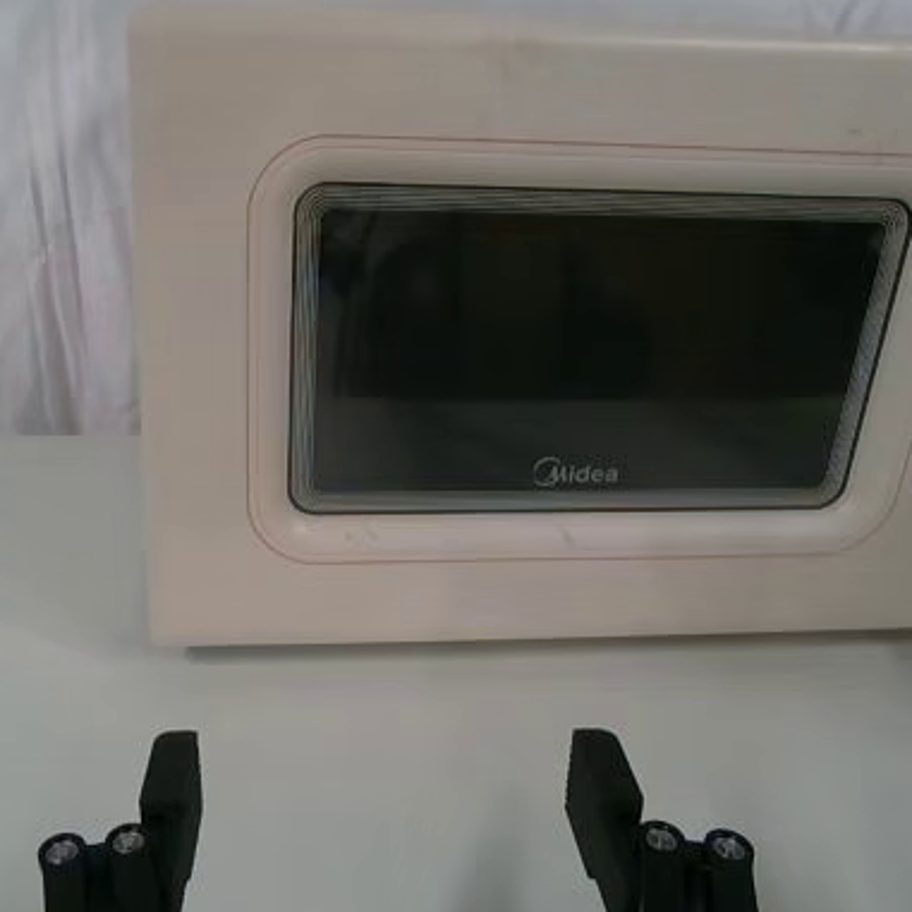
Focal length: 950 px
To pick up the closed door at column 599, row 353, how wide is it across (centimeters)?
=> 12.5 centimeters wide.
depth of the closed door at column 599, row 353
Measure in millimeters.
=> It's roughly 357 millimeters from the lens.
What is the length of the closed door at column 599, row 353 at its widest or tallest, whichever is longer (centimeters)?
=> Probably 22.8 centimeters.
